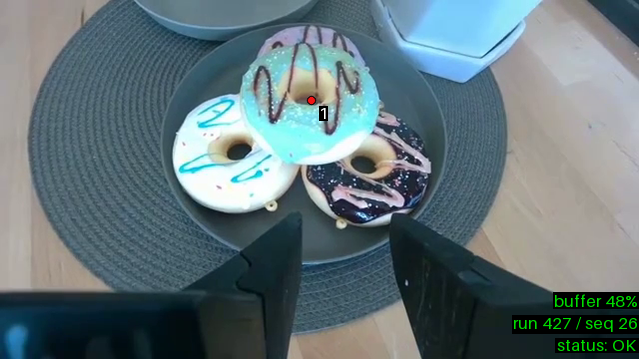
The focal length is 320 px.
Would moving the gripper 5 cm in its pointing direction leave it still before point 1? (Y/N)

Y

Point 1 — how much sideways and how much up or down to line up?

Slide 1.6 cm left and 3.2 cm up.

